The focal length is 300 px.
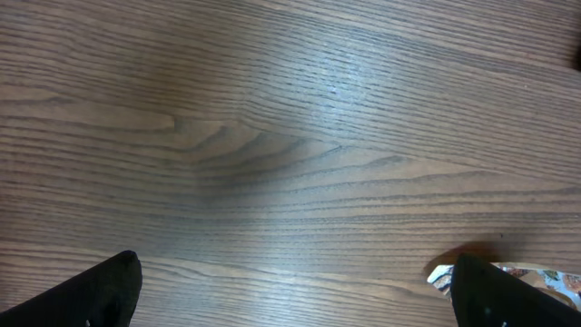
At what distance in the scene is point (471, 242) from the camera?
0.282 meters

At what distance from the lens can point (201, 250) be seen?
0.256m

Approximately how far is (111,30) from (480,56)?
0.927 feet

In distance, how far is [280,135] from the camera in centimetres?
23.7

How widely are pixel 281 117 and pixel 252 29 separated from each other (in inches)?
2.67

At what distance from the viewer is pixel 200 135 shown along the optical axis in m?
0.231

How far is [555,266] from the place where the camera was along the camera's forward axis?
0.984 feet

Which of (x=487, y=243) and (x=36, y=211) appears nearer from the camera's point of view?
(x=36, y=211)

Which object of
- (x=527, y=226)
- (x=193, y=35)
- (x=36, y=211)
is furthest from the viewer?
(x=527, y=226)

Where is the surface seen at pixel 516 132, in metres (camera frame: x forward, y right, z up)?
(0.257, 0.197, 0.028)

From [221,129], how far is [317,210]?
10.5 centimetres

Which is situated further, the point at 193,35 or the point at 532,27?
the point at 532,27

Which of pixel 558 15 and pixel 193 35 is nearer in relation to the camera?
pixel 193 35

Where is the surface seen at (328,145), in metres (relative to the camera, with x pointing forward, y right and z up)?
(0.244, 0.030, 0.015)

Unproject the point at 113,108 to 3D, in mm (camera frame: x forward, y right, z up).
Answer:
(220, -134, 42)

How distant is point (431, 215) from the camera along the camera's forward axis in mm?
270

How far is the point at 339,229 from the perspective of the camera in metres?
0.264

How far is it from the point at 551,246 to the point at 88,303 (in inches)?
15.14

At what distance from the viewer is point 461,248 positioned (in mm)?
283

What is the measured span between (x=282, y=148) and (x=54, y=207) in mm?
190

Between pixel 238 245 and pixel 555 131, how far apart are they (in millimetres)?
300

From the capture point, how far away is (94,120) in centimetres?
22.0

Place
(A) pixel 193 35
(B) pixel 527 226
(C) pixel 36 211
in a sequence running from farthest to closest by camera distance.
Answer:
(B) pixel 527 226 → (C) pixel 36 211 → (A) pixel 193 35
